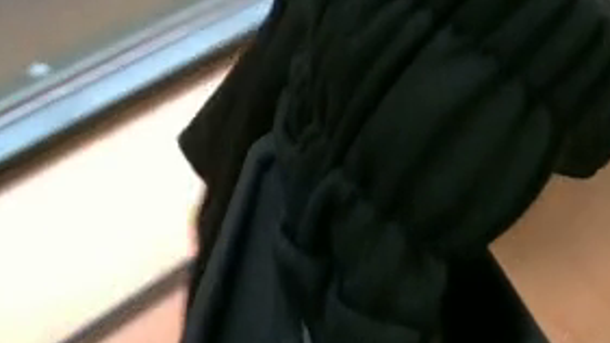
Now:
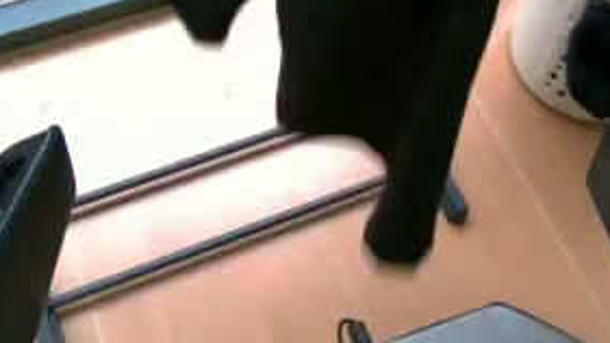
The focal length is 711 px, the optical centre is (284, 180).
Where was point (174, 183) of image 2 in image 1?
[94, 341]
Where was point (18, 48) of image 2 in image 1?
out of view
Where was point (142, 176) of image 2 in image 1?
out of view
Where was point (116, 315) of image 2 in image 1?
out of view
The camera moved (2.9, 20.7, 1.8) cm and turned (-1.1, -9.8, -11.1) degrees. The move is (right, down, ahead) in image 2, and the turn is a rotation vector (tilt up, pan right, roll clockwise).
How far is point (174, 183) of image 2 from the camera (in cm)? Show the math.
Match in image 1: (94, 341)
Lens distortion: small
Corrected for the turn = (94, 341) rotated by (1.1, 9.8, 11.1) degrees = (195, 295)
Parallax in y = 295 - 183 = 112 px
Pixels from centre = 295 - 180 = 115 px
Depth = (focal length * move down - pixels from centre * move ahead) / parallax = (711 * 20.7 - 115 * 1.8) / 112 = (14717.7 - 207) / 112 = 14510.7 / 112 = 129.6 cm
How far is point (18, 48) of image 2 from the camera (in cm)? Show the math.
Match in image 1: out of view, so can't triangulate
Depth ~ 136.1 cm
